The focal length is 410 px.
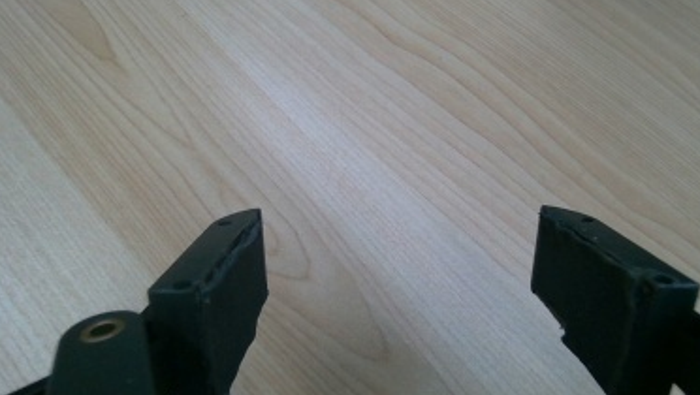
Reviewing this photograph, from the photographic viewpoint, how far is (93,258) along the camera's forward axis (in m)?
0.13

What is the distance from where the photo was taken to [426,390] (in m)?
0.13

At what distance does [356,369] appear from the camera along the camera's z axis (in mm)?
128

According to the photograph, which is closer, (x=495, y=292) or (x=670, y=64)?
(x=495, y=292)

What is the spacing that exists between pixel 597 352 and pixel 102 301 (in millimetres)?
132

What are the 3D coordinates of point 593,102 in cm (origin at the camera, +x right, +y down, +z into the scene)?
(12.3, -4.8, 20.1)

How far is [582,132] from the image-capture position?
19.0cm

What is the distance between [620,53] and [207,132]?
0.22 meters

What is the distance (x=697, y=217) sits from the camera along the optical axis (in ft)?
0.58

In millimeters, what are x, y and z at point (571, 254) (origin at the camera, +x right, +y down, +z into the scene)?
(44, 12, 80)

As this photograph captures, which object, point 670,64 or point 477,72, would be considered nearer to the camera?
point 477,72

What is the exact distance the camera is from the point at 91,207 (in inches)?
5.46

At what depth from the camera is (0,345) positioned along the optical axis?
0.384 ft

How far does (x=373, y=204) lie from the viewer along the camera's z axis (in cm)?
15.6

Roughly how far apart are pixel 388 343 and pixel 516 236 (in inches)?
2.66

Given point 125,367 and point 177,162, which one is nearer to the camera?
point 125,367

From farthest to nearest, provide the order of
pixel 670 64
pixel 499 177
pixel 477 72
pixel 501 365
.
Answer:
pixel 670 64
pixel 477 72
pixel 499 177
pixel 501 365

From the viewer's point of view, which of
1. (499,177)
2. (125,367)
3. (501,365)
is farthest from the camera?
(499,177)

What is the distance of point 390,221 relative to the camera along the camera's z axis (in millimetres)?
153

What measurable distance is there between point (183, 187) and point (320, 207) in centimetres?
4.9

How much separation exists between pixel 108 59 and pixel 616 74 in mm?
245

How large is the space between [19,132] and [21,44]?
0.04 metres

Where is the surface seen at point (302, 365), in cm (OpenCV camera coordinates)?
(-1.5, 5.2, 12.6)
